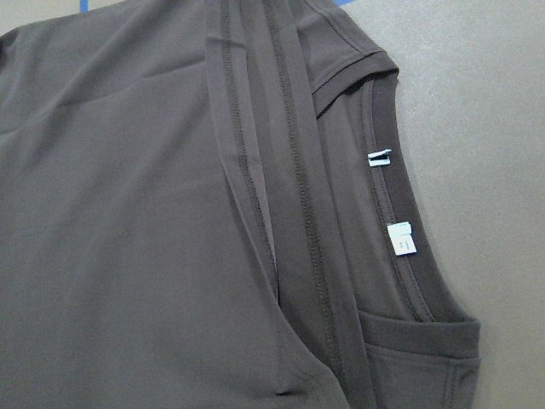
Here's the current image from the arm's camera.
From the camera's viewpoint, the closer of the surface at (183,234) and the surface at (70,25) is the surface at (183,234).
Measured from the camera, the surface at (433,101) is 259 mm away.
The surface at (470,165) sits 241 mm from the camera.
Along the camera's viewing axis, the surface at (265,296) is 254 mm out.
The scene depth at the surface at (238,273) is 264 mm.
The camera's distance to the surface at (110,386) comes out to 267 mm.
